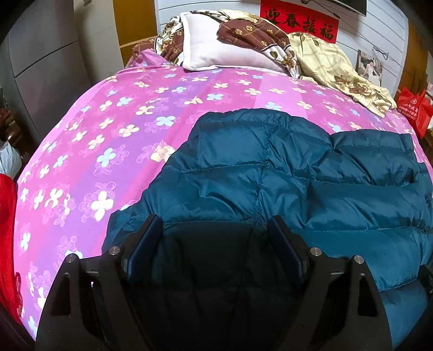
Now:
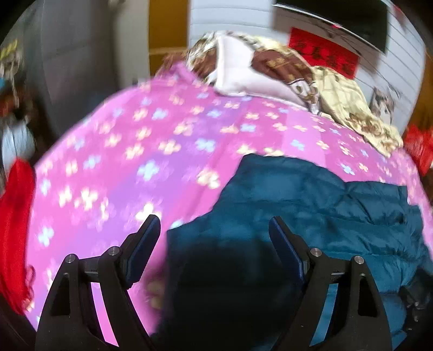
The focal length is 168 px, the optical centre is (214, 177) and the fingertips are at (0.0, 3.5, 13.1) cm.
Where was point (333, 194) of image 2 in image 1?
[313, 149]
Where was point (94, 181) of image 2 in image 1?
[60, 179]
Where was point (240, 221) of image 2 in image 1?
[182, 197]
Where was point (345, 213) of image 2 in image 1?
[334, 174]
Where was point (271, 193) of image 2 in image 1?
[227, 155]
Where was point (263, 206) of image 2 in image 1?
[215, 173]
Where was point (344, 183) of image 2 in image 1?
[329, 135]
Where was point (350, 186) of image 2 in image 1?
[337, 138]
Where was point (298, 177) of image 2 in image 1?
[264, 131]
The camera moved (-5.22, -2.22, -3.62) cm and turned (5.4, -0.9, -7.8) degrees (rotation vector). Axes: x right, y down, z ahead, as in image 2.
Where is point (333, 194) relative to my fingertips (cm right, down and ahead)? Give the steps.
Same point in image 1: (313, 149)
Lens distortion: too large to triangulate
Depth by eye ≈ 17.7 cm
Right of the camera ≈ 15.4 cm
Down from the camera ≈ 2.2 cm
Offset = (right, down, depth) - fingertips = (15.4, 2.2, 17.7) - (0.0, 3.5, 13.1) = (15.4, -1.3, 4.6) cm
Between the fingers? no
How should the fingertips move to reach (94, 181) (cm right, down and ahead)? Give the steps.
Same point in image 1: (60, 179)
Lens distortion: too large to triangulate
Depth by eye ≈ 24.1 cm
Right of the camera ≈ -21.2 cm
Down from the camera ≈ 0.7 cm
Offset = (right, down, depth) - fingertips = (-21.2, 0.7, 24.1) - (0.0, 3.5, 13.1) = (-21.2, -2.8, 11.0) cm
Between the fingers? no
